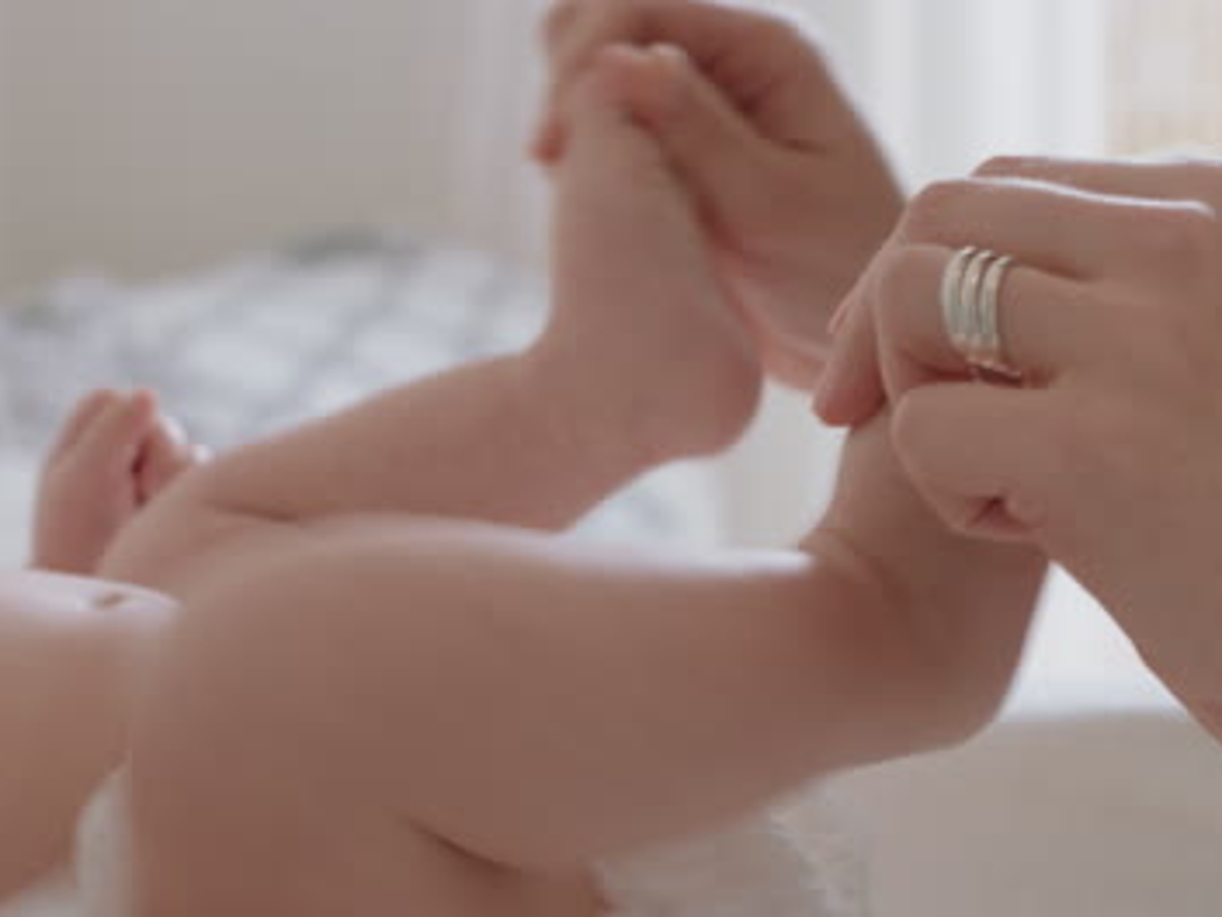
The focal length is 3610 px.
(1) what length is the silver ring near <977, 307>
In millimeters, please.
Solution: 20 mm
